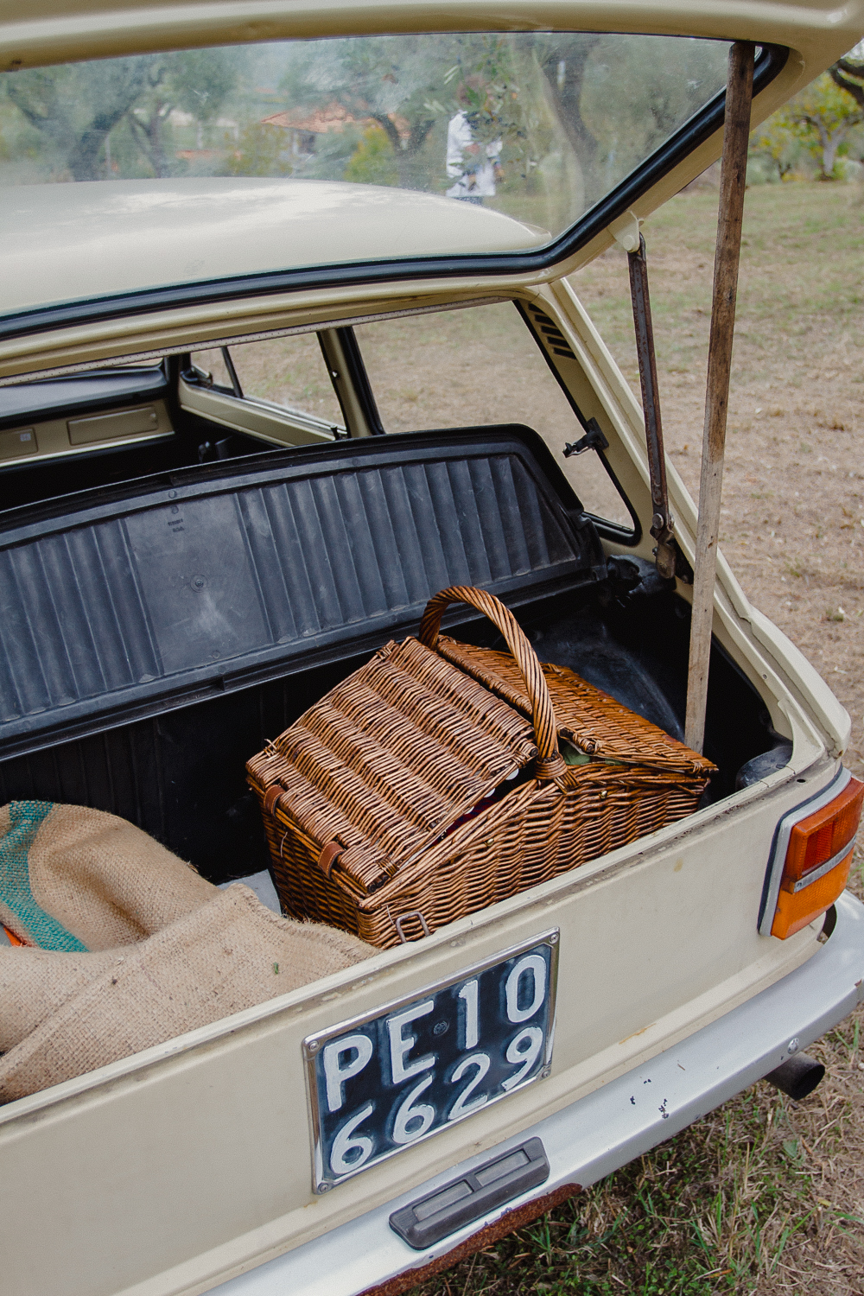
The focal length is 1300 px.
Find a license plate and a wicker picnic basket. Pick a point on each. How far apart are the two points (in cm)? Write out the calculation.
License plate: at (430, 1057), depth: about 119.1 cm
Wicker picnic basket: at (457, 780), depth: about 134.1 cm
Offset in the image plane: about 24.0 cm
Depth offset = 134.1 - 119.1 = 15.0 cm
Straight-line distance = sqrt(offset in the image plane^2 + depth offset^2) = sqrt(24.0^2 + 15.0^2) = 28.3 cm
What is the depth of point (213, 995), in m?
1.170
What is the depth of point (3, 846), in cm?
144.7
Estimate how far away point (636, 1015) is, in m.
1.342
